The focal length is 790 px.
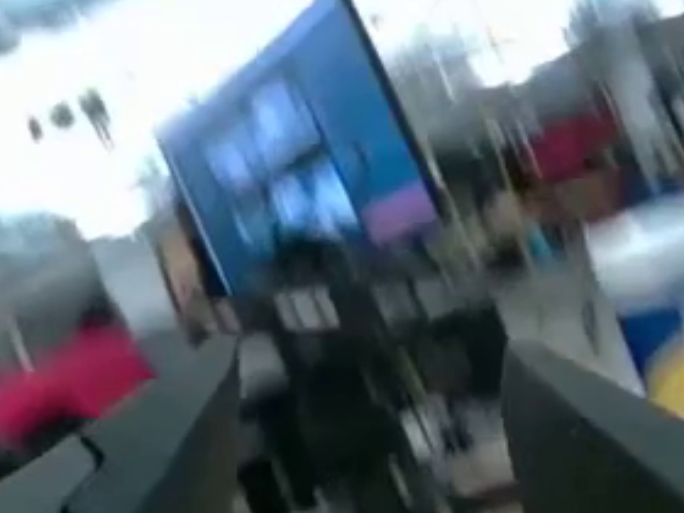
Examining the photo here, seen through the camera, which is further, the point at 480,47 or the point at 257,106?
the point at 480,47

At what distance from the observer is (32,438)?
1.76m

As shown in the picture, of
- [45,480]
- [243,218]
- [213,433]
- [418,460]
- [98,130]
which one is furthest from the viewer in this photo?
[98,130]

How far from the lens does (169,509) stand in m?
0.07

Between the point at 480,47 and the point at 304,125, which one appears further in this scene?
the point at 480,47

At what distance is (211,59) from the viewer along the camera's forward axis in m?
4.99

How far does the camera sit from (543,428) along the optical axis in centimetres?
9.2

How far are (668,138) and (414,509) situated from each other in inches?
200.68

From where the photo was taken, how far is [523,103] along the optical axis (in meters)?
5.44

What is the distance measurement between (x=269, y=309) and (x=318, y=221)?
755mm

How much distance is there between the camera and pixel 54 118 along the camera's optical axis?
192.52 inches

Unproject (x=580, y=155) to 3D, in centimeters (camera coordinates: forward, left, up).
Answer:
(542.7, -159.8, 68.8)

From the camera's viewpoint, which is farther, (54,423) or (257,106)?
(54,423)

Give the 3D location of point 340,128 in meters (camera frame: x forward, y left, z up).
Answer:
(1.273, 0.004, 0.207)

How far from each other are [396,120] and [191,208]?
2.272 feet

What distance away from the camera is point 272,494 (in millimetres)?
1244

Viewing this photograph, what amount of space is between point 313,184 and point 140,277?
13.107ft

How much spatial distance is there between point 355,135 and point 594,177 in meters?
4.53

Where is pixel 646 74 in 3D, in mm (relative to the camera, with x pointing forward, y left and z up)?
(5273, -1987, 1198)

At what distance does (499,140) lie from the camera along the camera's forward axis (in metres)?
5.49

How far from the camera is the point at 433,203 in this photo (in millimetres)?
1190

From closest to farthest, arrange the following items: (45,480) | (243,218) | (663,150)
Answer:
(45,480) → (243,218) → (663,150)

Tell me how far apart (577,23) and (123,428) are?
18.639ft
